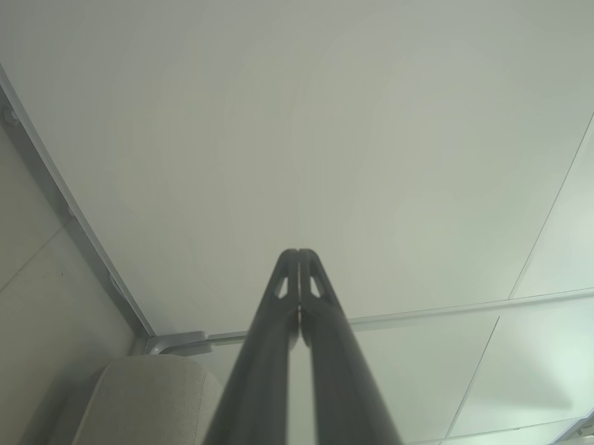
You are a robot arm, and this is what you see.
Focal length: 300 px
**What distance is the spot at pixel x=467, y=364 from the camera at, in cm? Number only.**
104.9

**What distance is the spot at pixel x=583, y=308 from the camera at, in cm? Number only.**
87.0

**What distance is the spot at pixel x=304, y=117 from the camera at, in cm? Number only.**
53.3

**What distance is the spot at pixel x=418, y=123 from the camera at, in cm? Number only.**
54.7

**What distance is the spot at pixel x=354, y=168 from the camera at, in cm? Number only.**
60.0

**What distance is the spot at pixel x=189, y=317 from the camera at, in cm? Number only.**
87.8

